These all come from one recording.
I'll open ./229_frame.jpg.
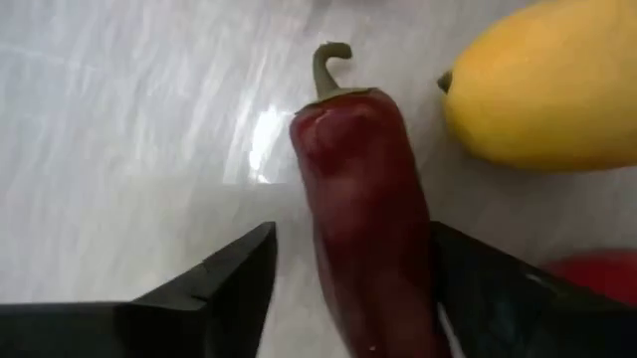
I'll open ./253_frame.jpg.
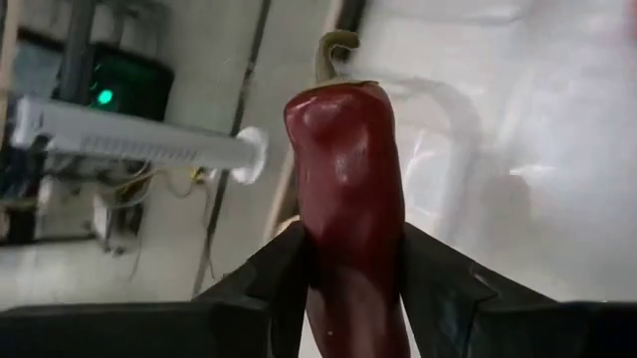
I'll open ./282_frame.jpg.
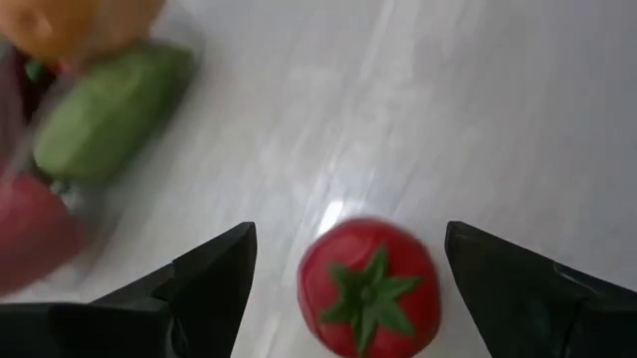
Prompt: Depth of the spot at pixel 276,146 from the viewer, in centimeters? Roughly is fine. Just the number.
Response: 24

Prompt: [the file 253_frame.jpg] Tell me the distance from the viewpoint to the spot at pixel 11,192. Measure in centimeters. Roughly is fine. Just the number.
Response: 255

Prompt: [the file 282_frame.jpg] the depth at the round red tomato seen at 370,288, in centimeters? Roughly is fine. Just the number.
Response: 15

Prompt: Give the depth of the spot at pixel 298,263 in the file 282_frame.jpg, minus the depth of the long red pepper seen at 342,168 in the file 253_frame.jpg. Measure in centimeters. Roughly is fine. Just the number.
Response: 13

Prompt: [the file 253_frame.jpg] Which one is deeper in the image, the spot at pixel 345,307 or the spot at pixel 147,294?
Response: spot at pixel 147,294

